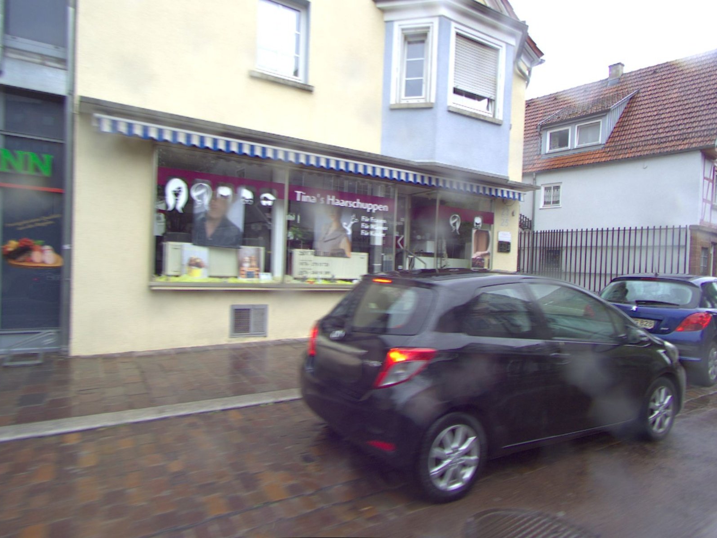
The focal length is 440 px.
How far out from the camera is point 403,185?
987cm

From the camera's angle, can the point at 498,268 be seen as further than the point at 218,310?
Yes

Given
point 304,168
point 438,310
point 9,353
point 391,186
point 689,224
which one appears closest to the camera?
point 438,310

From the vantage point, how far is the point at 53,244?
20.2ft

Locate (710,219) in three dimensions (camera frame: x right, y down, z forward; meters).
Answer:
(14.10, -1.89, 18.54)

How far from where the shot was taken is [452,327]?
303 centimetres

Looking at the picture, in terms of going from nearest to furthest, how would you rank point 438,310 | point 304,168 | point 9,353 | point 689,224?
point 438,310 → point 9,353 → point 304,168 → point 689,224

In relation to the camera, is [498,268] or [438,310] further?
[498,268]

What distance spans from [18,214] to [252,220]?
17.7 feet

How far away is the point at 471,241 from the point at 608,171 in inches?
486

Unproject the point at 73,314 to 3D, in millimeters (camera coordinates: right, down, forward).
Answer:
(-3987, 607, 5956)

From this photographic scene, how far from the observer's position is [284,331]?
7829 mm

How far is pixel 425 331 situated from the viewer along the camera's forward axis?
3.03 metres

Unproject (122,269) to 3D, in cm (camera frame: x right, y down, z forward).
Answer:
(-350, 0, 635)

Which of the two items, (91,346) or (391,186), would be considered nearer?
(91,346)

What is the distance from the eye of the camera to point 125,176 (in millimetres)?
6285

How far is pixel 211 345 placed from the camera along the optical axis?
7.01m

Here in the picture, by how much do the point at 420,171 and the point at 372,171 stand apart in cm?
119

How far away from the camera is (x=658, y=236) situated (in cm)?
1782

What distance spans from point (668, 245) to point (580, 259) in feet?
10.6

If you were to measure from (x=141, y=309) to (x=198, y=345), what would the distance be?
3.37ft

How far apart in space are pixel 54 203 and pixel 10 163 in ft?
2.31

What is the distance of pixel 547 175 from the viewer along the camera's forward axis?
20963 mm
